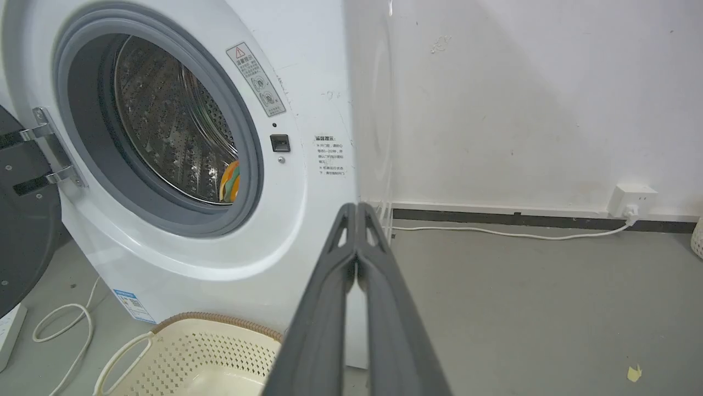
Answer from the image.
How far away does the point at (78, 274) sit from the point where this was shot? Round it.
0.89 m
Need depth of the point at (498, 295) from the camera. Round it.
0.67 m
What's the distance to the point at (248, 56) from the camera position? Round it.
0.29 m
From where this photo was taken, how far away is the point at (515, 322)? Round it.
0.61 m
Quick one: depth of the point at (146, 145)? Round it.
0.53 m
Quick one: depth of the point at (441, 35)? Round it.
0.67 m
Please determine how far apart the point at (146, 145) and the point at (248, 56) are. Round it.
0.39 m
